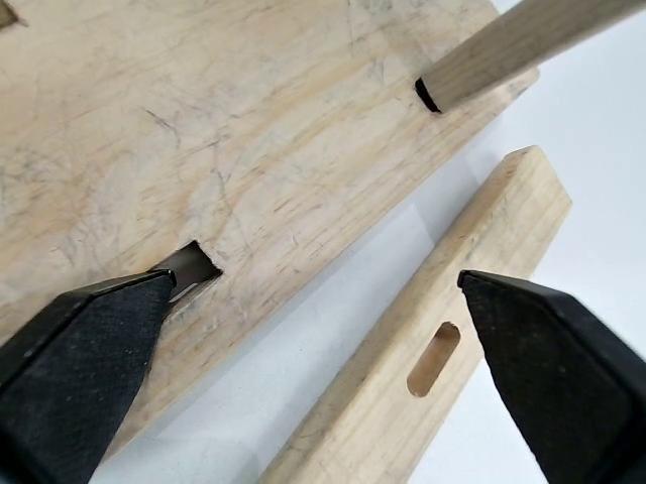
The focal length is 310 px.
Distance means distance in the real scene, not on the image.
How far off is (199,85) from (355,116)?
0.186 feet

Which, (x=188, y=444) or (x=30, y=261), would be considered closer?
(x=30, y=261)

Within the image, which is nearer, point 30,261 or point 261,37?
point 30,261

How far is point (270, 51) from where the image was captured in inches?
4.33

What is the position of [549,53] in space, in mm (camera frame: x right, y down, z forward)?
(80, -73, 106)

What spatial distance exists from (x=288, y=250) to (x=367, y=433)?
70mm

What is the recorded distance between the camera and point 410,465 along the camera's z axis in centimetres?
11.1

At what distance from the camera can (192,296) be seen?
0.094 m

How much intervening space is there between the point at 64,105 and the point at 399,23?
0.135 metres

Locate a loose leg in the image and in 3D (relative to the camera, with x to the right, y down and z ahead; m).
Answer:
(444, 373), at (0.049, 0.044, 0.121)

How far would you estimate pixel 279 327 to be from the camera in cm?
11.9

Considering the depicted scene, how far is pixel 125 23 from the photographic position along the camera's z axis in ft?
0.341

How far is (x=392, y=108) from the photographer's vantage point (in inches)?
4.87

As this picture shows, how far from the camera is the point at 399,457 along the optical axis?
0.360 ft

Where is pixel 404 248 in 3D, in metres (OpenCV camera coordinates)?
(0.039, -0.006, 0.141)

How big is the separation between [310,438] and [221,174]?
0.094 m

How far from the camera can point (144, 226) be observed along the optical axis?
3.62 inches

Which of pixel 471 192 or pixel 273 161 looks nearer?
pixel 273 161
